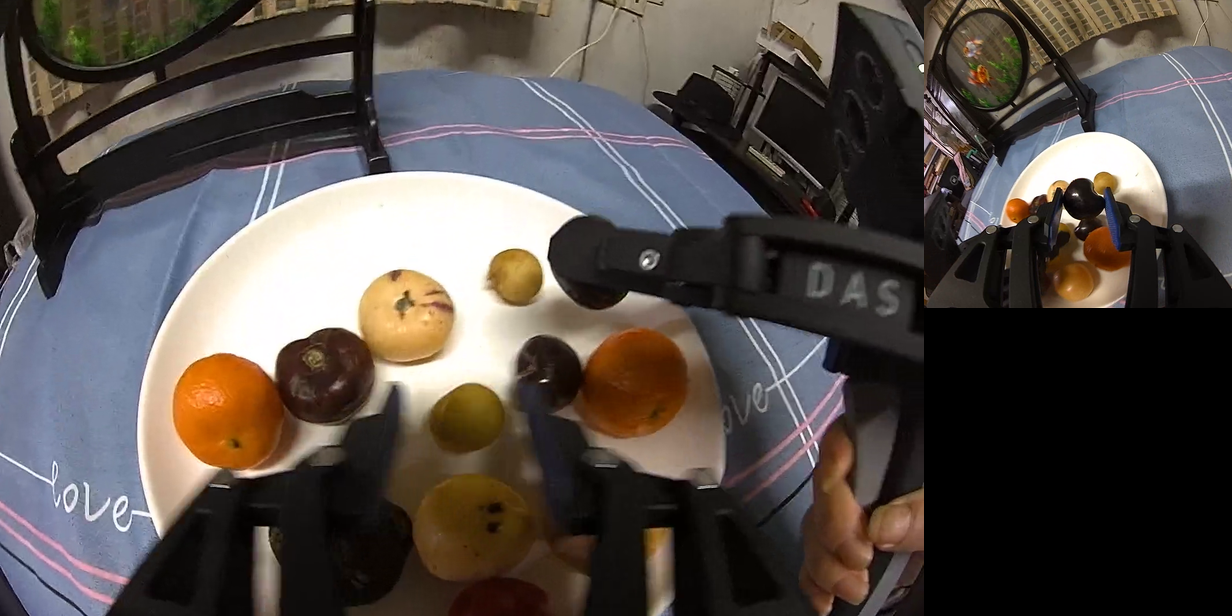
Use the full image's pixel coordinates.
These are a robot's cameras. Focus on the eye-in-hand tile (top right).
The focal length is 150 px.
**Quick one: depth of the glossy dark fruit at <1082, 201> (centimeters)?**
Approximately 10.7 centimeters.

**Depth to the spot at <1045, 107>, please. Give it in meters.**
I'd say 0.335 meters.

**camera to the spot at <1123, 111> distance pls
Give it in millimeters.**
The camera is 244 millimeters from the spot at <1123, 111>.

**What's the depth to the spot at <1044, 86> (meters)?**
Somewhere near 0.291 meters.

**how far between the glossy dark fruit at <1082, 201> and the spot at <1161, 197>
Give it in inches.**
They're about 2.8 inches apart.

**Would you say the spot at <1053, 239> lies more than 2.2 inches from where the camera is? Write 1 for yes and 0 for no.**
1

